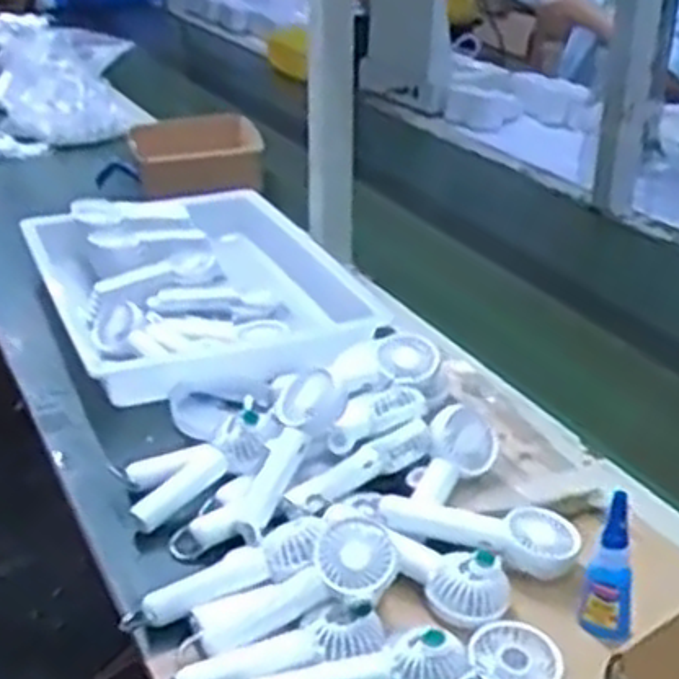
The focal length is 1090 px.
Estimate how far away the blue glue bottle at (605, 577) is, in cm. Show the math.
Opposite edges: (614, 491), (610, 645)
True size ≈ 10.5 cm
Size in pixels = sqrt((614 - 610)^2 + (645 - 491)^2) = 154 px
Distance from the camera = focal length * true size / size in pixels = 1090 * 10.5 / 154 = 74.3 cm
